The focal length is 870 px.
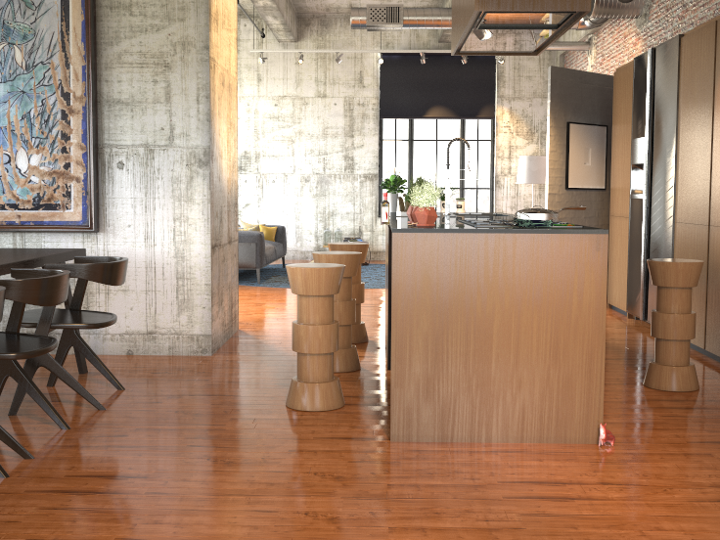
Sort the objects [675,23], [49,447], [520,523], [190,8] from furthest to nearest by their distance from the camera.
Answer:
1. [675,23]
2. [190,8]
3. [49,447]
4. [520,523]

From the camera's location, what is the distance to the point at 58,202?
7623 mm

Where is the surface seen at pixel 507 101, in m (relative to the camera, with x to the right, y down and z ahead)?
(3.15, -3.61, 18.51)

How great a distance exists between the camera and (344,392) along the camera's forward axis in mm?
6370

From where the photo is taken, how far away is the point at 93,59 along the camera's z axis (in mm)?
7460

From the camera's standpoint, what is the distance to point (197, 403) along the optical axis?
6.02 metres

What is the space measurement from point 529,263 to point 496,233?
262mm

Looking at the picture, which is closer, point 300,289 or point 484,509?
point 484,509

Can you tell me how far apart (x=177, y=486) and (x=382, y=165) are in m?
14.9

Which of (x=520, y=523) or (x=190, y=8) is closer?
(x=520, y=523)

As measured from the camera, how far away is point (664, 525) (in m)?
3.85

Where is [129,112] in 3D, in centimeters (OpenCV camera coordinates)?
(-202, -139, 760)

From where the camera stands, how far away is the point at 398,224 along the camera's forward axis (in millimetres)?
5604

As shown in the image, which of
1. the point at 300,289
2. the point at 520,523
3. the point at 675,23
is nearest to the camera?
the point at 520,523

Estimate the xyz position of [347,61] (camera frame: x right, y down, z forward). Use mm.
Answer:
(-262, -4470, 18497)

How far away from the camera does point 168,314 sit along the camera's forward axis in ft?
25.4

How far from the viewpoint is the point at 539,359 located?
5062 mm

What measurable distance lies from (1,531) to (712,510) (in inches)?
126

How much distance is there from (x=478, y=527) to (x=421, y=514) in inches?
11.4

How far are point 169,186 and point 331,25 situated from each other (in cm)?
1173

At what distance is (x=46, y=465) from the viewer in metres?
4.65

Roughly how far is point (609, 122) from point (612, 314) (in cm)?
308

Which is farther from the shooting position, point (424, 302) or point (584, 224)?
point (584, 224)
